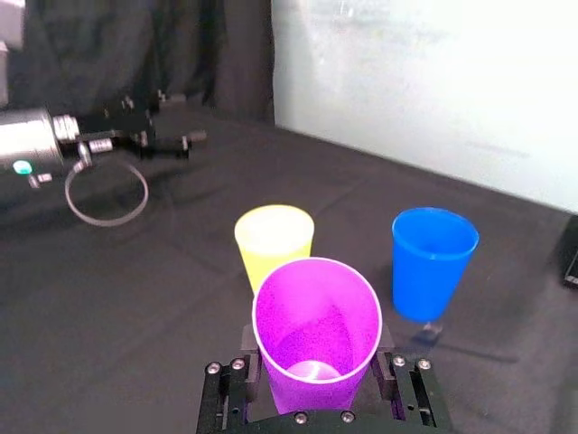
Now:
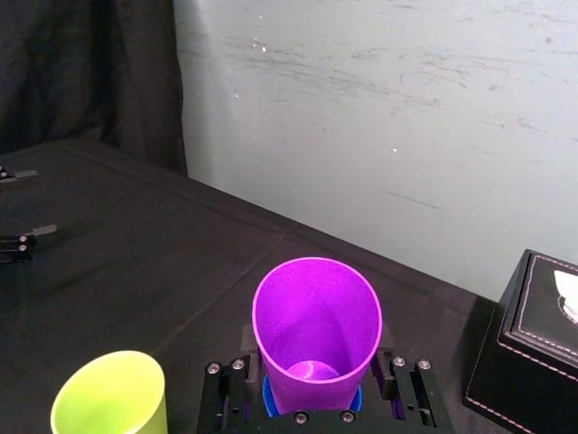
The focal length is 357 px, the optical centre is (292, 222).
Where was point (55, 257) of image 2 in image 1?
[185, 180]
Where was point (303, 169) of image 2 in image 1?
[385, 128]
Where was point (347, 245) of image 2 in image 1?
[437, 175]
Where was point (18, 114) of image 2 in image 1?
[142, 79]
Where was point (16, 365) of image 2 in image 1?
[174, 244]
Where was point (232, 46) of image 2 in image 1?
[320, 13]
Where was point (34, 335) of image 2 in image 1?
[182, 228]
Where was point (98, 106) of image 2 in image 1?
[201, 73]
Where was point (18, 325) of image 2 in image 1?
[169, 221]
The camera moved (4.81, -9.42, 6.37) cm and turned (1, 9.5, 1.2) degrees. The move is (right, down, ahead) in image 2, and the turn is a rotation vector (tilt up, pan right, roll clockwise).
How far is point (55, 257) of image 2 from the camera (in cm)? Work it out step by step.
Same point in image 1: (185, 180)
Lens distortion: small
With the camera's turn undone = (185, 180) rotated by (-1, -9.5, -1.2) degrees = (116, 187)
Disparity in y = 187 - 257 = -70 px
Pixels from centre = 187 - 222 = -35 px
Depth = (focal length * move down - pixels from centre * move ahead) / disparity = (357 * (-9.42) - (-35) * 6.37) / (-70) = (-3362.94 - (-222.95)) / (-70) = -3139.99 / (-70) = 44.9 cm
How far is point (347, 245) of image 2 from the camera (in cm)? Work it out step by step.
Same point in image 1: (437, 175)
Lens distortion: small
With the camera's turn undone = (437, 175) rotated by (-1, -9.5, -1.2) degrees = (371, 181)
Disparity in y = 181 - 245 = -64 px
Pixels from centre = 181 - 222 = -41 px
Depth = (focal length * move down - pixels from centre * move ahead) / disparity = (357 * (-9.42) - (-41) * 6.37) / (-64) = (-3362.94 - (-261.17)) / (-64) = -3101.77 / (-64) = 48.5 cm
